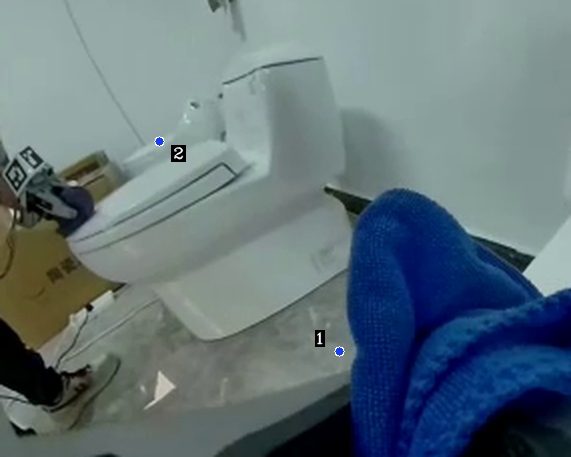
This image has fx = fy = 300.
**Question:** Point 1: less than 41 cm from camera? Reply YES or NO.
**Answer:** NO.

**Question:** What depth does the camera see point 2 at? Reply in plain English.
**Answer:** The camera sees point 2 at a depth of 193.6 cm.

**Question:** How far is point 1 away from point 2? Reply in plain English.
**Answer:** Measured point to point, point 1 and point 2 are 174.1 cm apart.

